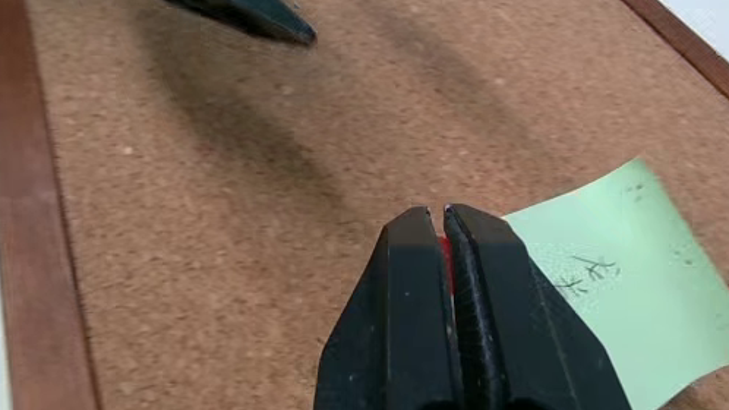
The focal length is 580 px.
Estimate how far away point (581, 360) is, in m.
0.064
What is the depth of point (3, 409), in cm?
13.4
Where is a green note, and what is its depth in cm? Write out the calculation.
Pixel: (634, 284)
Edges: (575, 190), (699, 377)
Span in the image = √((699 − 575)² + (377 − 190)²) = 224 px
Actual span ≈ 5.3 cm
Distance from the camera = focal length × actual span / span in the image = 580 × 5.3 / 224 = 13.7 cm
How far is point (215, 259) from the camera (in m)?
0.163
